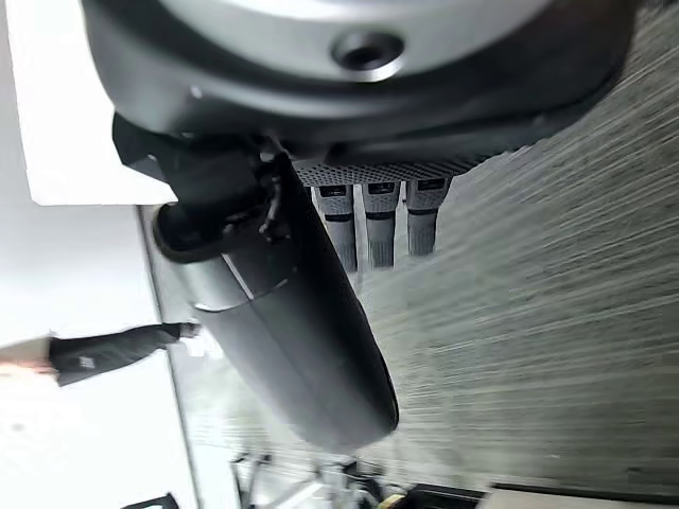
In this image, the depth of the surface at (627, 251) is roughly 49.0 cm.
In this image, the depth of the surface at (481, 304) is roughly 67.4 cm.
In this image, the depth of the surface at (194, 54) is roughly 4.5 cm.
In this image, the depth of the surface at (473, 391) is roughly 71.4 cm.
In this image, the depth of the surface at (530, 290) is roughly 59.9 cm.
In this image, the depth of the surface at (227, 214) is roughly 6.3 cm.
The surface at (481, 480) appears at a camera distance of 73.2 cm.
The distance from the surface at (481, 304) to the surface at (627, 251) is 25.6 cm.
